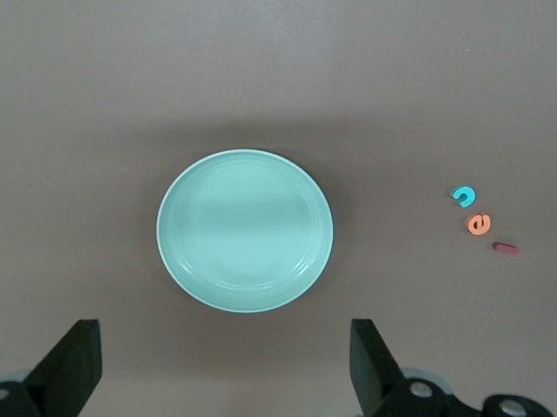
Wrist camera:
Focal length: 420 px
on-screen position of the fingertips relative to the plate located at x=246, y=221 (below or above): below
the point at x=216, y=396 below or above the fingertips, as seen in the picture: below
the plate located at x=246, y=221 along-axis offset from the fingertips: 325 millimeters
